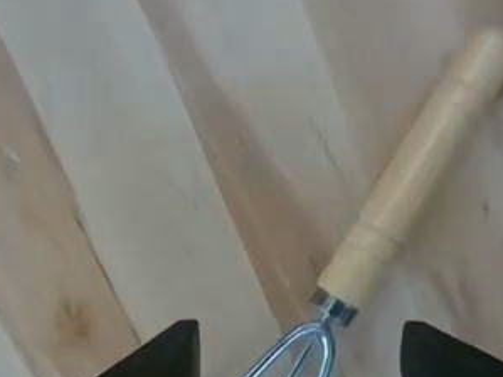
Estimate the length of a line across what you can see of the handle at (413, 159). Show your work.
Real size ~ 1.6 cm
Edges: (398, 150), (439, 176)
Size in the image = sqrt((439 - 398)**2 + (176 - 150)**2) = 49 px
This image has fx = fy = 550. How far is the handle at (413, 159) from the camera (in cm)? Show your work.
Distance from the camera = focal length * real size / size in the image = 550 * 1.6 / 49 = 18.0 cm
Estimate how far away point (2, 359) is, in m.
0.191
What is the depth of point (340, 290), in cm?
17.6
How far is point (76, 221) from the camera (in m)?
0.183
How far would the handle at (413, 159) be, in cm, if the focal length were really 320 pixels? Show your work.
Distance from the camera = focal length * real size / size in the image = 320 * 1.6 / 49 = 10.4 cm
